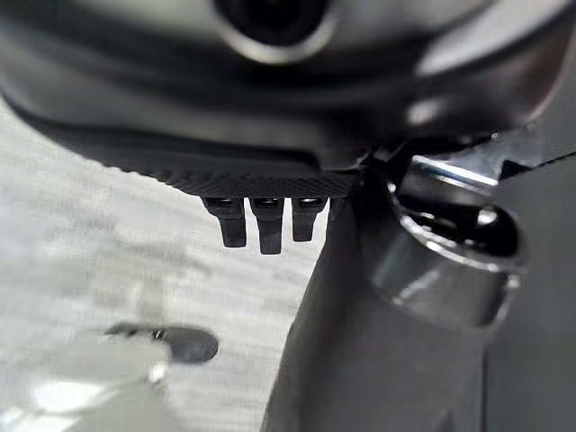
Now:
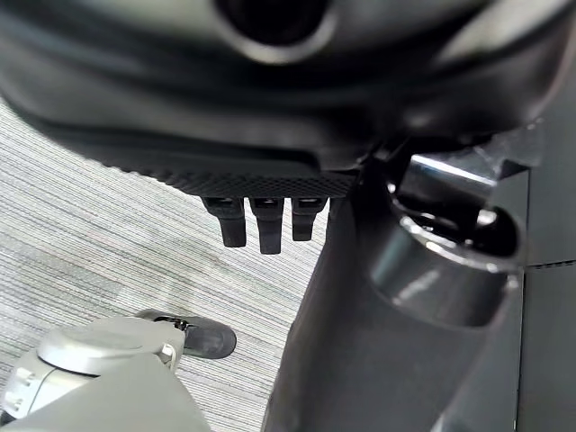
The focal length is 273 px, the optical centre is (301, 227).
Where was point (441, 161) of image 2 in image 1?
moved
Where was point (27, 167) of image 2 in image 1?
out of view
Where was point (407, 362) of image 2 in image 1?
on the gripper
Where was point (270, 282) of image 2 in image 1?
hidden
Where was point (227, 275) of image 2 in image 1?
hidden
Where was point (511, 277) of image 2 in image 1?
on the gripper
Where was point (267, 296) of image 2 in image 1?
hidden
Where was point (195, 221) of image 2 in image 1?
hidden
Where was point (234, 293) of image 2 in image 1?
hidden
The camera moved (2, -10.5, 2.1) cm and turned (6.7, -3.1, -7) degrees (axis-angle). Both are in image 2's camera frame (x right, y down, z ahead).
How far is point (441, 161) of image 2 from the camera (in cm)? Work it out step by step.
In image 1: it moved, so can't triangulate
Depth by eye ≈ 6.2 cm
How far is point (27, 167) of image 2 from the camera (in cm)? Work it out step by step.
In image 1: out of view, so can't triangulate
Depth by eye ≈ 47.5 cm
